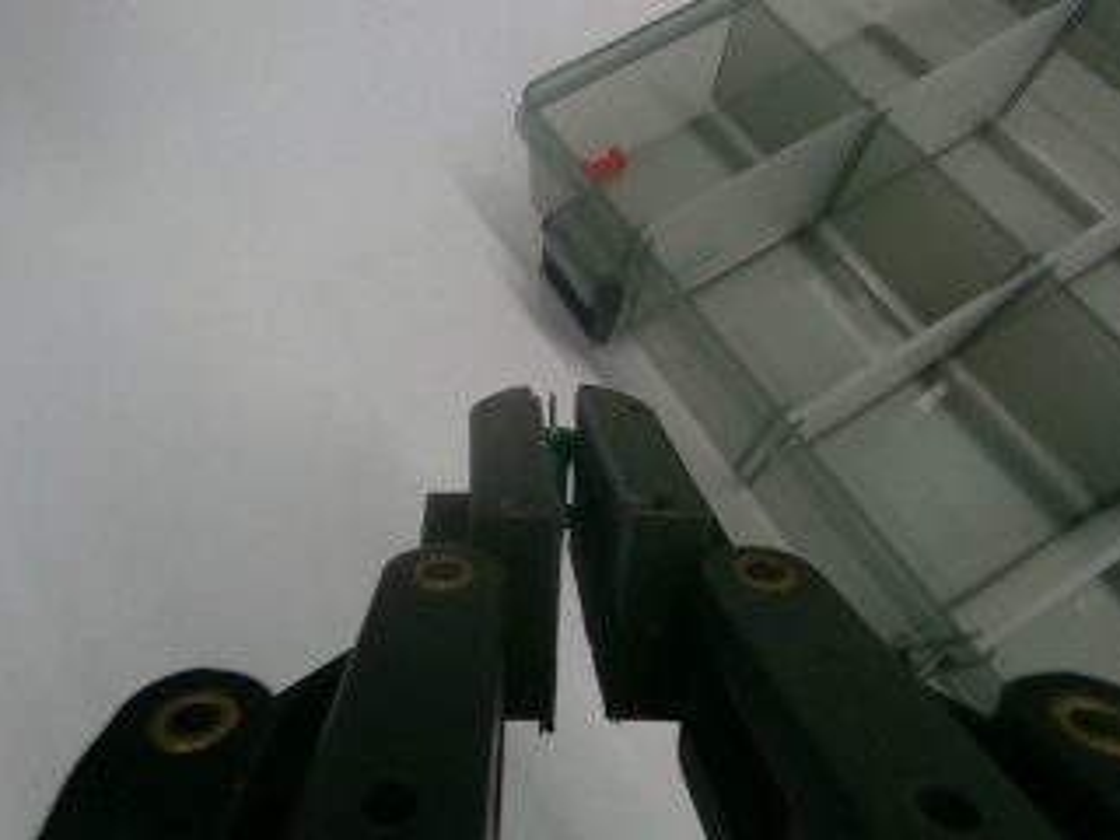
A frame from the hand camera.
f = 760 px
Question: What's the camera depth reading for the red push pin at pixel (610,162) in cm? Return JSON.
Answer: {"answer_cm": 21.1}

